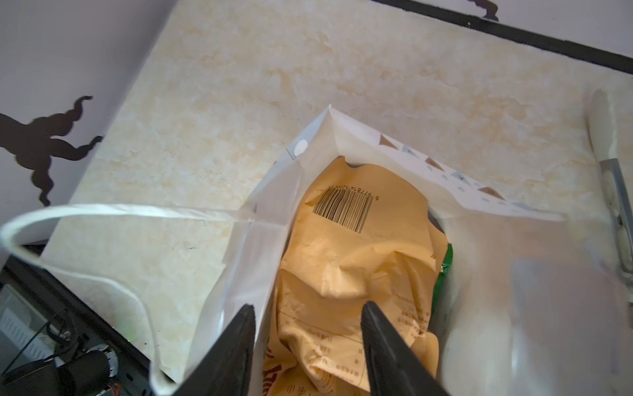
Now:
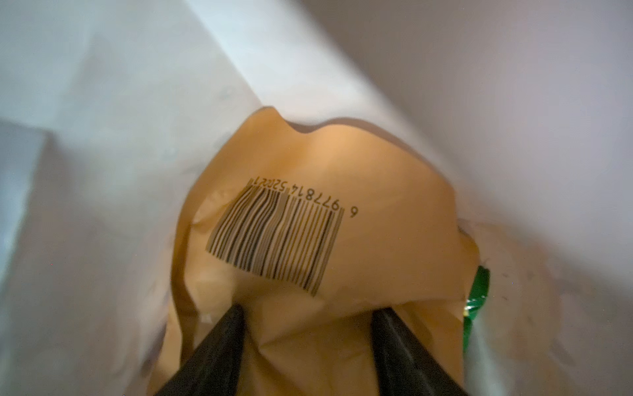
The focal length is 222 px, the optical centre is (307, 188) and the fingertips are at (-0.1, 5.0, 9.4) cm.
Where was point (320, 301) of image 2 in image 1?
[365, 238]
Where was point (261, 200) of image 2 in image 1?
[336, 193]
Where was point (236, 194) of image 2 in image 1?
[324, 191]
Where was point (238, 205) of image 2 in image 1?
[326, 195]
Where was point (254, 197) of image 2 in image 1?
[333, 192]
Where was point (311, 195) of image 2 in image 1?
[359, 190]
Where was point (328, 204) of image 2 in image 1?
[367, 194]
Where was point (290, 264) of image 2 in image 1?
[349, 219]
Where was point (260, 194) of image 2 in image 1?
[335, 191]
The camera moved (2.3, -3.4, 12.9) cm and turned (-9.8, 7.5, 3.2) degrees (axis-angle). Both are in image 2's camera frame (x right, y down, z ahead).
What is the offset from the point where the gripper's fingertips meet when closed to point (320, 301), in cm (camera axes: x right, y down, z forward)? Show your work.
Same point in image 1: (365, 238)
Lens distortion: small
Corrected for the turn = (365, 238) rotated by (9.8, -7.5, -3.2) degrees = (335, 196)
Disparity in y = 196 - 301 = -105 px
Pixels from centre = 196 - 188 = 8 px
Depth = (focal length * move down - pixels from centre * move ahead) / disparity = (222 * (-3.4) - 8 * 12.9) / (-105) = (-754.8 - 103.2) / (-105) = -858 / (-105) = 8.2 cm
Right of the camera ~ 0.5 cm
Down from the camera ~ 3.9 cm
Offset = (right, down, depth) - fingertips = (0.5, 3.9, 8.2) - (-0.1, 5.0, 9.4) = (0.6, -1.1, -1.2) cm
If I closed now, would that point be between the fingertips? maybe
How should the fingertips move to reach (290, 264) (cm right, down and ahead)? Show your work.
Same point in image 1: (349, 219)
Lens distortion: small
Corrected for the turn = (349, 219) rotated by (9.8, -7.5, -3.2) degrees = (320, 179)
Disparity in y = 179 - 264 = -85 px
Pixels from centre = 179 - 188 = -9 px
Depth = (focal length * move down - pixels from centre * move ahead) / disparity = (222 * (-3.4) - (-9) * 12.9) / (-85) = (-754.8 - (-116.1)) / (-85) = -638.7 / (-85) = 7.5 cm
Right of the camera ~ -0.6 cm
Down from the camera ~ 2.4 cm
Offset = (right, down, depth) - fingertips = (-0.6, 2.4, 7.5) - (-0.1, 5.0, 9.4) = (-0.5, -2.6, -1.9) cm
If I closed now, would that point be between the fingertips? no
